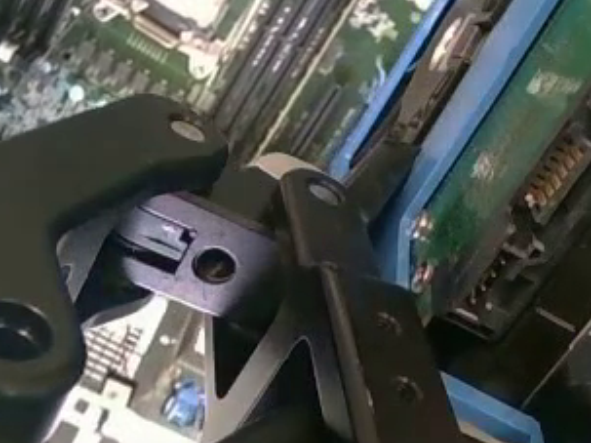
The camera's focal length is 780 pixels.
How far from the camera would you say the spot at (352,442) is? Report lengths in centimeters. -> 7.5 centimetres.
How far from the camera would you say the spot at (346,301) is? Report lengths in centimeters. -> 9.2 centimetres.
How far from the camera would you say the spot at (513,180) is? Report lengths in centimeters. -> 11.3 centimetres.
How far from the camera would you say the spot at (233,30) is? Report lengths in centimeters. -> 42.9 centimetres.
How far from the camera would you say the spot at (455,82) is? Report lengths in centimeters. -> 15.4 centimetres.
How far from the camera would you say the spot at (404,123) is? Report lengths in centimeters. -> 16.6 centimetres.
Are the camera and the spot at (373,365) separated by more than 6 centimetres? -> Yes.
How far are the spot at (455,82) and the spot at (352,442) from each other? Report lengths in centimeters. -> 9.7 centimetres.
